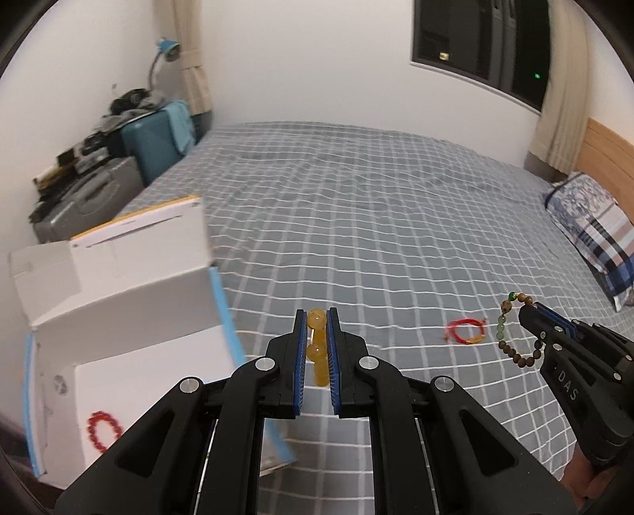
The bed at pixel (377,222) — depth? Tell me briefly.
Around 22.7 inches.
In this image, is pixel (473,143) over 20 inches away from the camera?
Yes
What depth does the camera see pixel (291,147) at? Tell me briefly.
Estimated at 34.0 inches.
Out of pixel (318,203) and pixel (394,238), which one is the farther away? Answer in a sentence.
Pixel (318,203), it's more distant.
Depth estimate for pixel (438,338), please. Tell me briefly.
Maybe 13.1 inches.
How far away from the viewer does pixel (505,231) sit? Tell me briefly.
23.2 inches, roughly.
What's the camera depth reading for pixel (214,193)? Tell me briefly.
About 25.6 inches.
